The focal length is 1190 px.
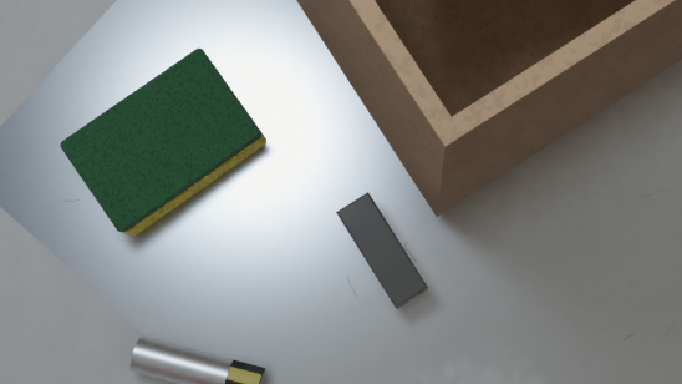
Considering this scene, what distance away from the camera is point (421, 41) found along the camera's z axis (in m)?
0.627

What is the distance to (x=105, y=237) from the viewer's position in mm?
628

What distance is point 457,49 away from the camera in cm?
62.5

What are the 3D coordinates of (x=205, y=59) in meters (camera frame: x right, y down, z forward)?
(-0.068, -0.067, 0.609)

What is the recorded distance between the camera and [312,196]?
623 mm

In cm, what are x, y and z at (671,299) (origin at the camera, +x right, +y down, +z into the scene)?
(16.9, 5.5, 60.4)

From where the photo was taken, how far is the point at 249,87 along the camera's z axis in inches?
24.92

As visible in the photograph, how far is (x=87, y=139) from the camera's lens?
60.7cm

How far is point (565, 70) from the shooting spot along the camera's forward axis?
1.318 feet

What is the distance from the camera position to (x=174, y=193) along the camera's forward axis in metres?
0.601

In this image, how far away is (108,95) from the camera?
63.7cm

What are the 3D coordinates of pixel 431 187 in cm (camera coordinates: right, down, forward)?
(4.1, -0.2, 54.3)
